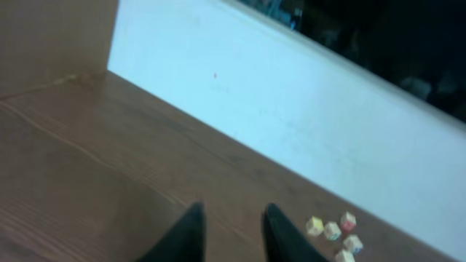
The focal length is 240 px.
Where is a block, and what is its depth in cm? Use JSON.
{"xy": [314, 225], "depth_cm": 59.2}
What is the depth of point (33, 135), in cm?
47.9
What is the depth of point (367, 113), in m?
0.672
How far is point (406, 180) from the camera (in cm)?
72.9
